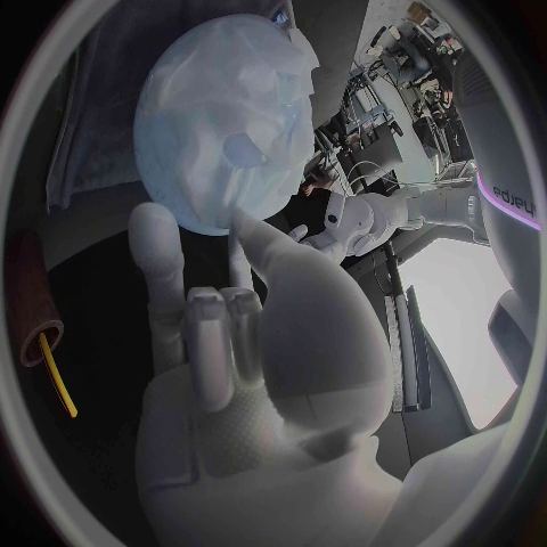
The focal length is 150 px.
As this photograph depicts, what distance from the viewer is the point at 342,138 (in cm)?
61.4

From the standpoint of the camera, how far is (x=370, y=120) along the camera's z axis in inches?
36.08

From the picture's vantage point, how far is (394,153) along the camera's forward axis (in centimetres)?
90.0

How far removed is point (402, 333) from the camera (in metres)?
0.42

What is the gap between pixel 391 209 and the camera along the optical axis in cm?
32.3

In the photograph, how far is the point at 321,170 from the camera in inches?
66.73

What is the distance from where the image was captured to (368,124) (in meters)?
0.95

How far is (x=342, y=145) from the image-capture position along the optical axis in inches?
24.93
